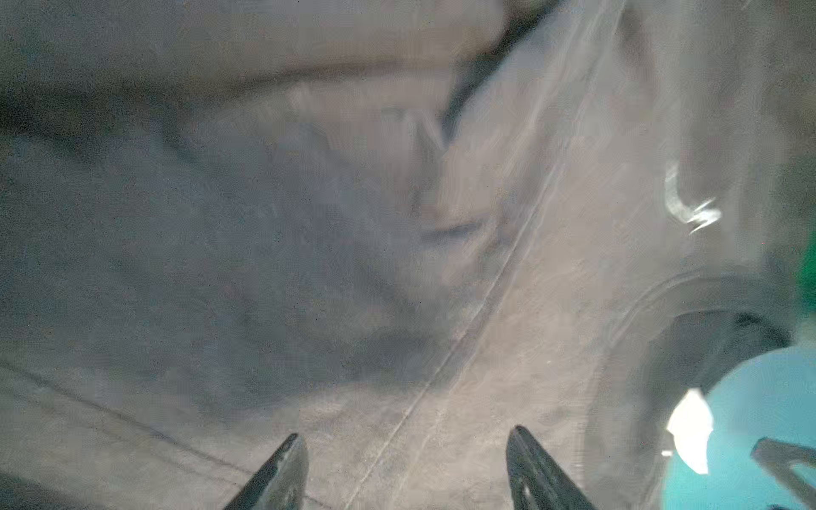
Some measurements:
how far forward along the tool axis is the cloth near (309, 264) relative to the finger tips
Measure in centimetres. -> The approach-axis offset between the TCP and the cloth near (309, 264) is 4.6 cm.
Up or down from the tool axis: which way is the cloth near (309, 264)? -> In the gripper's frame, the vertical direction toward the cloth near (309, 264) is up.
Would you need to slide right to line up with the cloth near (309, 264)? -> No
